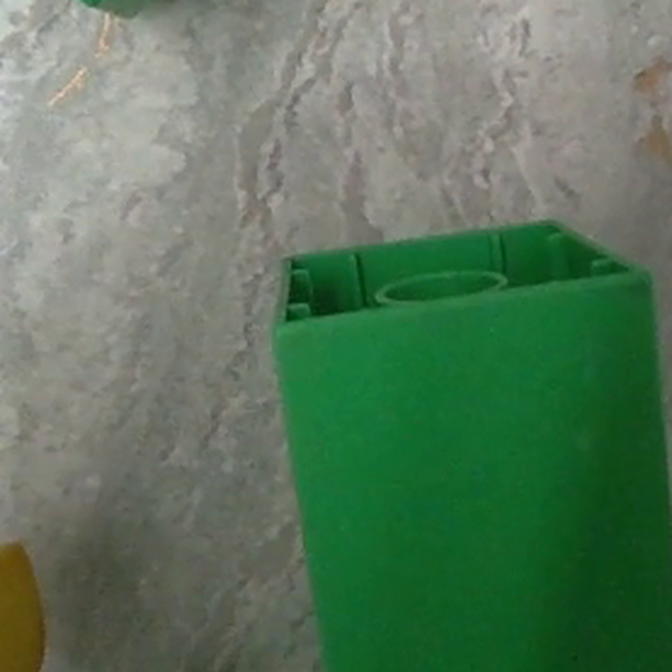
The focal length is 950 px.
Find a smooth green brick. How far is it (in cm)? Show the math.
Position in the image: (469, 481)
Edges: (300, 507), (668, 456)
Size in the image = √((668 − 300)² + (507 − 456)²) = 372 px
True size ≈ 3.1 cm
Depth = focal length × true size ÷ size in the image = 950 × 3.1 ÷ 372 = 7.9 cm
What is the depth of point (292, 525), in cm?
11.0
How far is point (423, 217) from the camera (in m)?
0.107
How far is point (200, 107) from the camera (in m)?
0.102
